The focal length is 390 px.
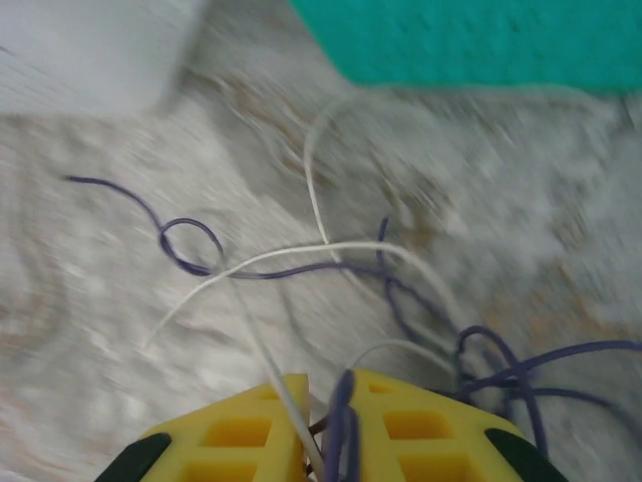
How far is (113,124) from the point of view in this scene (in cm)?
18.7

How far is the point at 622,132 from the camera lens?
138 mm

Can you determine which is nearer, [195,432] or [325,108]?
[195,432]

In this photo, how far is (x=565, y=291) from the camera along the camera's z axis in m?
0.124

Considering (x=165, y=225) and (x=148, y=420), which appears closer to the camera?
(x=148, y=420)

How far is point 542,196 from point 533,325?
4.6cm

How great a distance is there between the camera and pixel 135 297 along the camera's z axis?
0.500 feet

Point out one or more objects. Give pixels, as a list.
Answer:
- purple cable (343, 423)
- white cable (309, 185)

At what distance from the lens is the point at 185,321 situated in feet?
0.475

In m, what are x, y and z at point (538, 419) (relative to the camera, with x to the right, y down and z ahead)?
(0.063, 0.052, 0.113)

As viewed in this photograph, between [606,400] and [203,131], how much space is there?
6.96 inches

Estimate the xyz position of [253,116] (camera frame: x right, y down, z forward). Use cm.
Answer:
(-3.0, -5.5, 17.2)

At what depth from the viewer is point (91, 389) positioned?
143mm

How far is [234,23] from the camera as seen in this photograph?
0.194m

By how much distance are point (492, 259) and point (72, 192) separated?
0.179 meters

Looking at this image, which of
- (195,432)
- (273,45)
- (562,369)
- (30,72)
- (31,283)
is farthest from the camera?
(273,45)

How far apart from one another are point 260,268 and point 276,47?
0.108 meters

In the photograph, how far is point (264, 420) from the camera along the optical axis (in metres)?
0.070
